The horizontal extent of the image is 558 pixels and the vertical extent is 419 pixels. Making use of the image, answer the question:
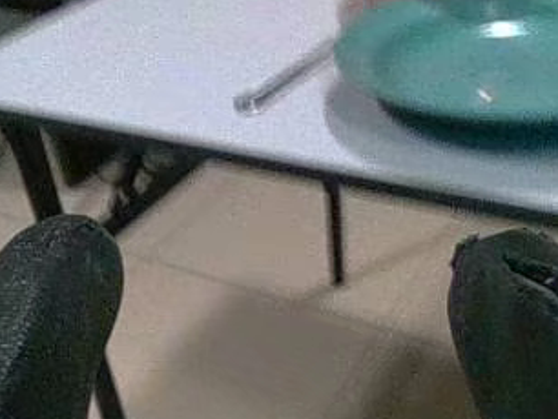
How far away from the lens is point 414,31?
0.530 metres

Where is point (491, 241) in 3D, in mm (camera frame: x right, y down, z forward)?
(26, 4, 95)

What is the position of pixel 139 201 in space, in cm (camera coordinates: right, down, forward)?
(-15.6, -0.9, 82.9)

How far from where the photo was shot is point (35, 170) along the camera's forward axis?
706 millimetres

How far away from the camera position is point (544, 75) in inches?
18.76

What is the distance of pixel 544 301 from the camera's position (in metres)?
0.078

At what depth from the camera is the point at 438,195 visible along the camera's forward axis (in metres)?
0.398

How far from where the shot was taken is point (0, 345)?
67mm

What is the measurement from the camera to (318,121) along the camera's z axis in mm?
478

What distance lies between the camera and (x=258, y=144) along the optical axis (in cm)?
46.3

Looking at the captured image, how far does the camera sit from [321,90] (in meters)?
0.513
